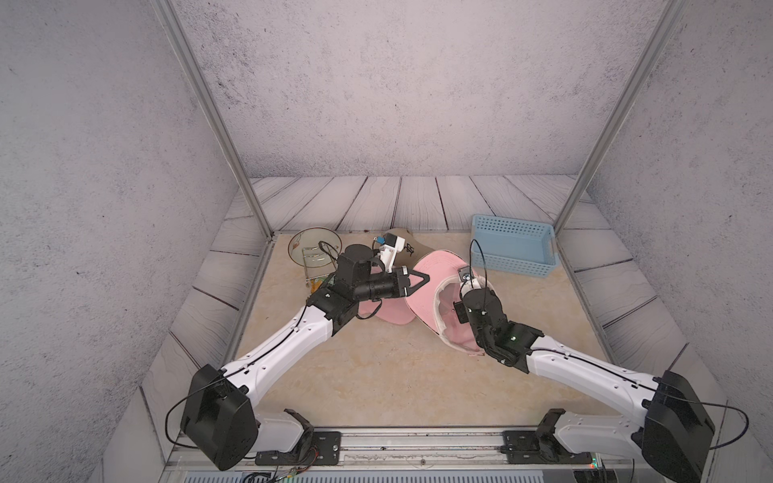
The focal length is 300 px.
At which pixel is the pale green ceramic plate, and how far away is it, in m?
(304, 248), 1.006 m
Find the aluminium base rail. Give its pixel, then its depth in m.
(324, 455), 0.732 m
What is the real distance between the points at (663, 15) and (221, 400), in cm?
124.2
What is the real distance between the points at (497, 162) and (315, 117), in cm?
60.8
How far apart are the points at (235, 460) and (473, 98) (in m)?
0.979
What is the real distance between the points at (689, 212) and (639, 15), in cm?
49.1
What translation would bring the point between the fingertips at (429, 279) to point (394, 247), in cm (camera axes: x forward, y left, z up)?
-3.2, 8.2, 7.5
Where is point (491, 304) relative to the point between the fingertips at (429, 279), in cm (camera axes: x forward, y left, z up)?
-13.0, -10.4, -3.6
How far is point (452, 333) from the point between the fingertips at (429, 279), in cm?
17.7
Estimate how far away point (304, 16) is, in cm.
73.6
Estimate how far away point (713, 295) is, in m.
0.650
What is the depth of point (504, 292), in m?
1.054
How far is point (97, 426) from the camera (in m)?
0.555
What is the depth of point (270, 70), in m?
0.825
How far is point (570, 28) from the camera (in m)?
0.756
